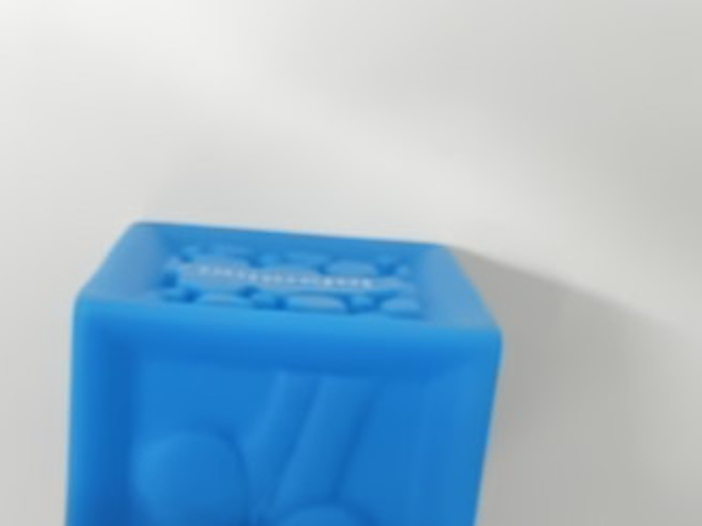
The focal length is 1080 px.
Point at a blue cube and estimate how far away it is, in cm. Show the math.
Position in the image: (285, 390)
Endpoints: (71, 449), (477, 479)
Size in the image = √((477 − 71)² + (479 − 449)²) = 407 px
Actual size ≈ 5.4 cm
Distance = focal length × actual size / size in the image = 1080 × 5.4 / 407 = 14.3 cm
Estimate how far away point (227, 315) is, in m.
0.141
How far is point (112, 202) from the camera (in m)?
0.183
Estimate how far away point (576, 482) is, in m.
0.199
